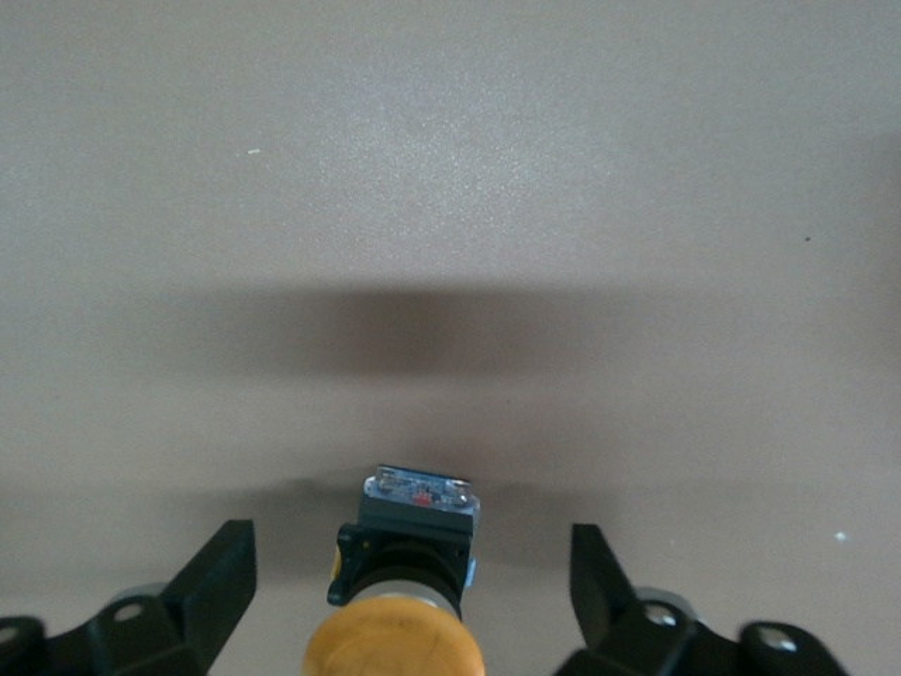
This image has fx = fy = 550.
* **camera range to the yellow button:** 10.8 centimeters
